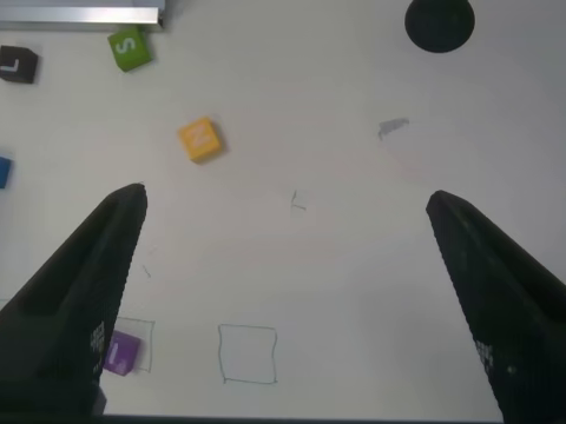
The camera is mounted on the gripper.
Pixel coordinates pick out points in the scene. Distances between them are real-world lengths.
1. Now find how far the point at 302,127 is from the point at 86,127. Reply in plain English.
Estimated: 0.202 m.
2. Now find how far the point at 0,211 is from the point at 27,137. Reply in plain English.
Estimated: 0.075 m.
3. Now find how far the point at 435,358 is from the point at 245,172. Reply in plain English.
Estimated: 0.224 m.
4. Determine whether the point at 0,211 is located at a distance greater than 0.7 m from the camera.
no
